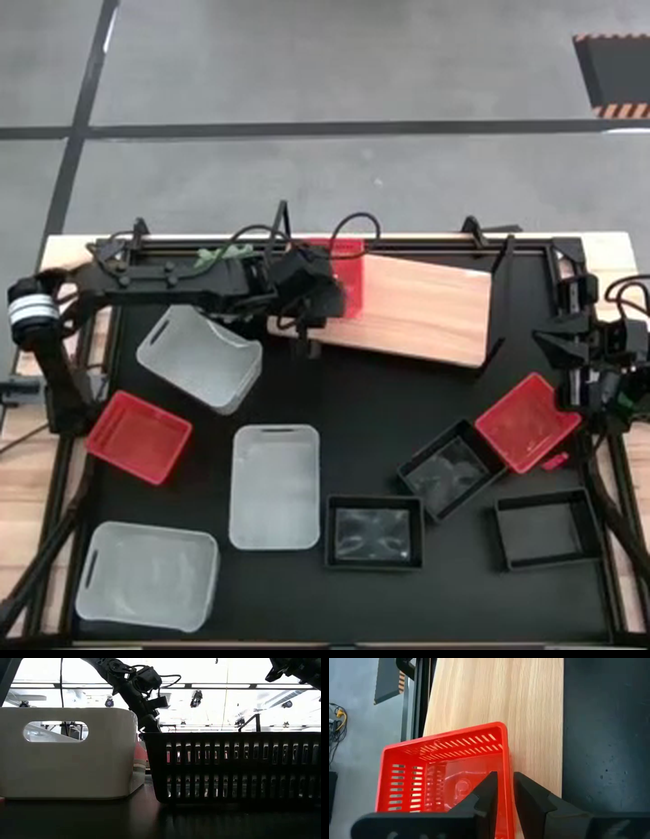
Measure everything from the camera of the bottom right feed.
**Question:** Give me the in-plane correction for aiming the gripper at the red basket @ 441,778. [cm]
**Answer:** 7.4 centimeters to the left; 5.1 centimeters down.

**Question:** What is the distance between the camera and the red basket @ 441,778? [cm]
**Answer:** 21.0 centimeters.

